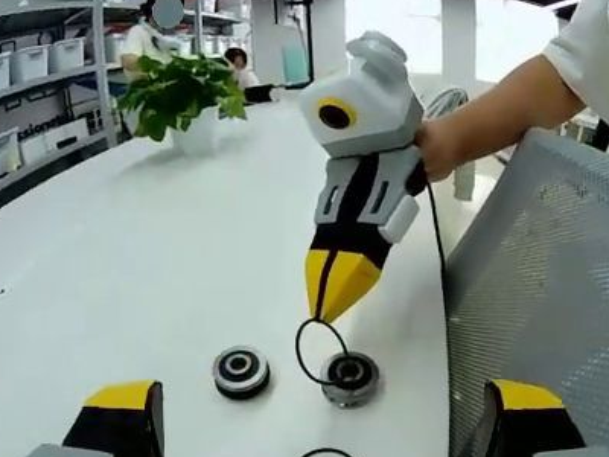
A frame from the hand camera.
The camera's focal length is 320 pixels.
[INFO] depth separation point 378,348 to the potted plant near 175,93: 19.3 inches
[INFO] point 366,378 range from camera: 8.1 inches
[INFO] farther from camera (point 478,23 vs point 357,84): point 478,23
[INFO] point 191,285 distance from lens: 13.5 inches
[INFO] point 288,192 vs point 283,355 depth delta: 12.1 inches
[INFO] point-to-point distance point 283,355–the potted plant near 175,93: 29.1 inches
